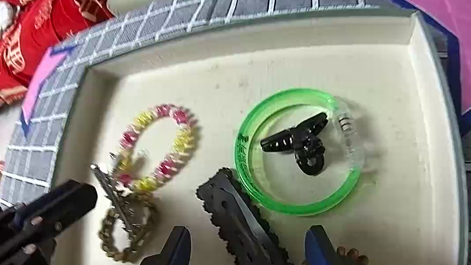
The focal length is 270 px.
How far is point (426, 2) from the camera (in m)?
0.165
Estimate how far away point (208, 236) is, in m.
0.167
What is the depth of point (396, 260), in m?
0.129
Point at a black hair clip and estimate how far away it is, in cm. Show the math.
Position in the image: (301, 139)
Edge pixels: (292, 127), (314, 175)
Size in pixels = sqrt((314 - 292)**2 + (175 - 127)**2) = 53 px
Real size ~ 3.0 cm
Distance = focal length * real size / size in pixels = 270 * 3.0 / 53 = 15.3 cm
